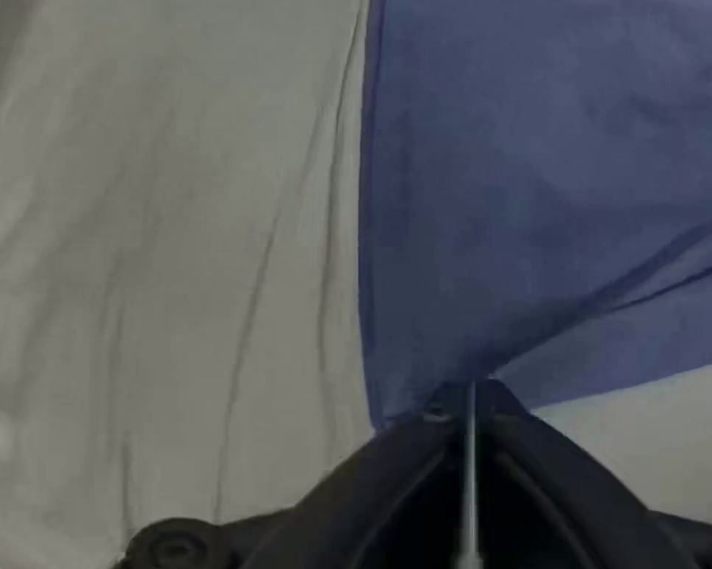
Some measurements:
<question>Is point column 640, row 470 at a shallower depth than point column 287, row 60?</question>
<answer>yes</answer>
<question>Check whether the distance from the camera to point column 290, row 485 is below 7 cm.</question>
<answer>no</answer>
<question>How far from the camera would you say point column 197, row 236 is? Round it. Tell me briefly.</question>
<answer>Its depth is about 21 cm.</answer>
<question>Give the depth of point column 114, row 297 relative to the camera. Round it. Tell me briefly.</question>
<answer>It's 21 cm away.</answer>
